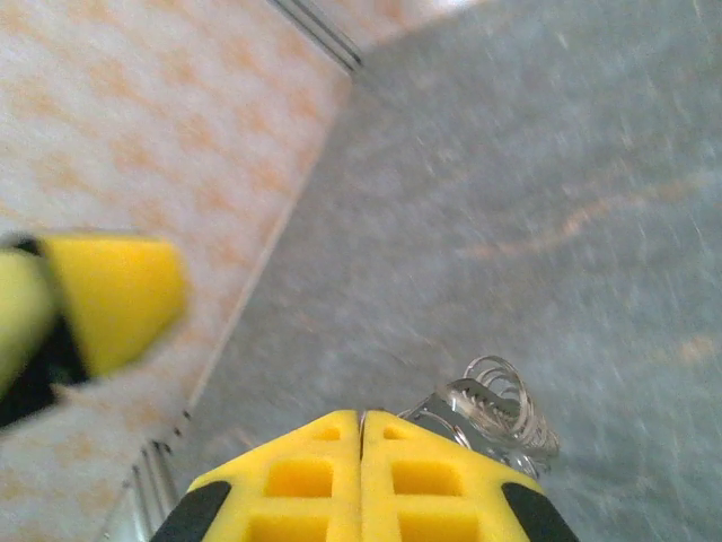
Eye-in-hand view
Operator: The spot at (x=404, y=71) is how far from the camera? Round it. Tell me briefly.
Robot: Approximately 59 cm.
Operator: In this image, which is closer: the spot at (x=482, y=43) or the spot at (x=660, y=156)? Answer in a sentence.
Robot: That would be the spot at (x=660, y=156).
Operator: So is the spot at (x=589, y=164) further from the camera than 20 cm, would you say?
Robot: Yes
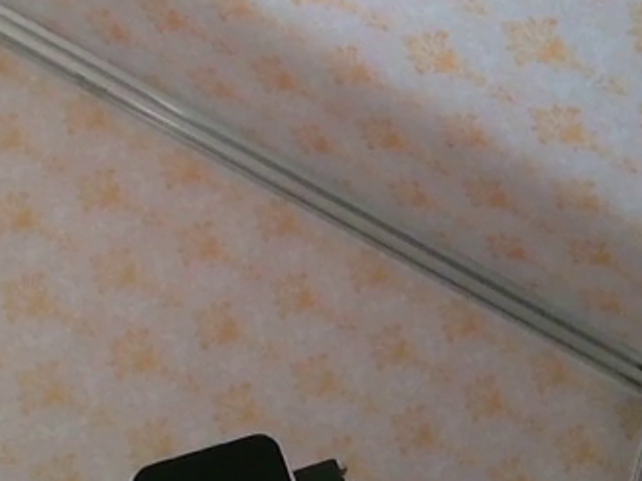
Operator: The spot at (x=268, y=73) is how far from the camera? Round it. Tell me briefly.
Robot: Approximately 77 cm.
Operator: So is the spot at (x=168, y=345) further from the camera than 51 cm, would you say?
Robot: Yes
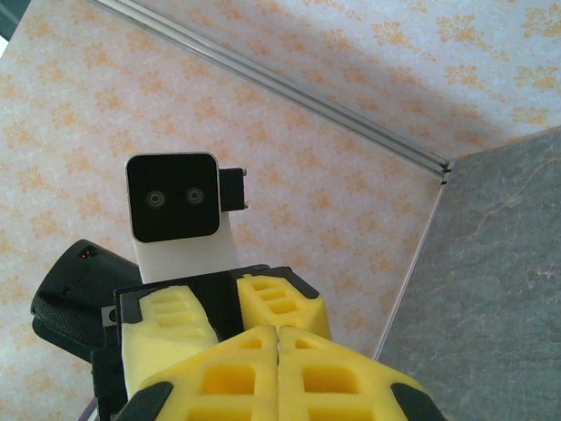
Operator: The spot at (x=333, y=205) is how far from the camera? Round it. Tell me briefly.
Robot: Approximately 79 cm.
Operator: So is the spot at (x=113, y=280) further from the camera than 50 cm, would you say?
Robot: No
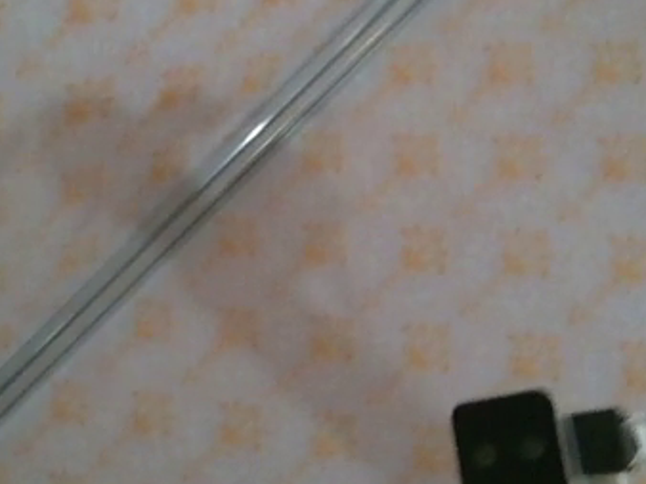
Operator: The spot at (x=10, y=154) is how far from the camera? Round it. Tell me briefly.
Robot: Approximately 56 cm.
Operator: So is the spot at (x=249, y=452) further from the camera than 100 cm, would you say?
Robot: No
